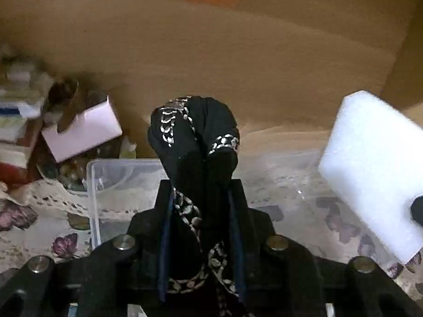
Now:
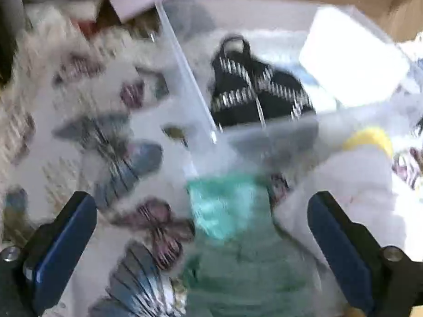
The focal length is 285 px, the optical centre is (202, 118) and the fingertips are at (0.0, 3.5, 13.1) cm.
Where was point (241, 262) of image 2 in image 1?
out of view
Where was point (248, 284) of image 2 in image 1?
out of view
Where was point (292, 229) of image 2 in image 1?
out of view
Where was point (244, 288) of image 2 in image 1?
out of view
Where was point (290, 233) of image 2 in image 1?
out of view
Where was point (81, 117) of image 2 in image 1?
[13, 269]
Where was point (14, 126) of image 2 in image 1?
out of view
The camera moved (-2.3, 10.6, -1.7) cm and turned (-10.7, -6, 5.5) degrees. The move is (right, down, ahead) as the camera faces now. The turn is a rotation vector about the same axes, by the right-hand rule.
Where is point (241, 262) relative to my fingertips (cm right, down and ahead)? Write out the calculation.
In image 1: out of view, so can't triangulate
Depth by eye: about 15.9 cm
Right of the camera: about 2.4 cm
Down from the camera: about 8.9 cm
From the fingertips = (right, down, depth) - fingertips = (2.4, 8.9, 15.9) - (0.0, 3.5, 13.1) = (2.4, 5.4, 2.8) cm
Between the fingers? no
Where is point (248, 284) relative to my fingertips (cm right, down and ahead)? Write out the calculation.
In image 1: out of view, so can't triangulate
Depth by eye: about 14.9 cm
Right of the camera: about 2.7 cm
Down from the camera: about 10.0 cm
From the fingertips = (right, down, depth) - fingertips = (2.7, 10.0, 14.9) - (0.0, 3.5, 13.1) = (2.7, 6.5, 1.8) cm
Between the fingers? no
